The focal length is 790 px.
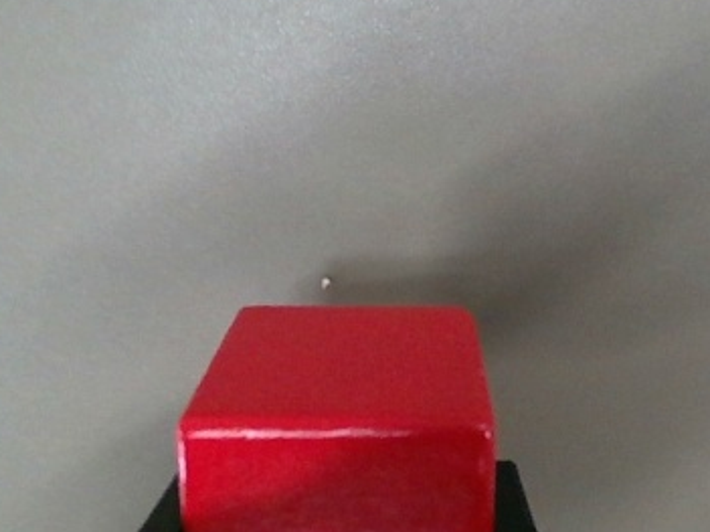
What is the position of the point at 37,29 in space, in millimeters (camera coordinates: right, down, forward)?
(-81, -61, 200)

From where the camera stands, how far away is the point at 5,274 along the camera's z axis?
21.7cm

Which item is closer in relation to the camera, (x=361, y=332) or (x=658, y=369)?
(x=361, y=332)

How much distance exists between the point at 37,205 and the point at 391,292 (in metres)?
0.097

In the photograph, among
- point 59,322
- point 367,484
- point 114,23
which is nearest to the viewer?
point 367,484

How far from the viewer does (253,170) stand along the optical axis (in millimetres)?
207

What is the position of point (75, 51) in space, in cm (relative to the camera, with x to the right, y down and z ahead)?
(-7.2, -5.5, 20.2)

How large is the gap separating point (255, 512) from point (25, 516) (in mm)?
133

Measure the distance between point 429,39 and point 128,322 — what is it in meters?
0.111

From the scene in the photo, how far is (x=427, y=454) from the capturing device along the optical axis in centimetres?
12.7

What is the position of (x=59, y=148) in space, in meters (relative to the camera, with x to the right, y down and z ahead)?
(-0.077, -0.031, 0.208)

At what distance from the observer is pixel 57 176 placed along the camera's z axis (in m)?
0.210

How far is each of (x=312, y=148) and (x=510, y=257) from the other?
6.1 cm

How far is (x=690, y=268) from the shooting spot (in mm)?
209

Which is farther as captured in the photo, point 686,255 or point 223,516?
point 686,255

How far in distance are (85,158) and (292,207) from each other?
5.6 cm

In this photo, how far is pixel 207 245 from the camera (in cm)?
21.3

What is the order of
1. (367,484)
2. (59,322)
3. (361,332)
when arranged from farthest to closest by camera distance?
(59,322) > (361,332) > (367,484)

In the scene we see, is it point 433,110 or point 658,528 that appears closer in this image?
point 433,110

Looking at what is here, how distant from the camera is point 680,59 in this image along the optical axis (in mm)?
196

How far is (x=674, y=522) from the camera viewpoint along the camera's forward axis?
22.8 cm

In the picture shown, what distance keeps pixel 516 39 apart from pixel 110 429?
15.4 centimetres

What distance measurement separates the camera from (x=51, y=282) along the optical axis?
0.217 meters
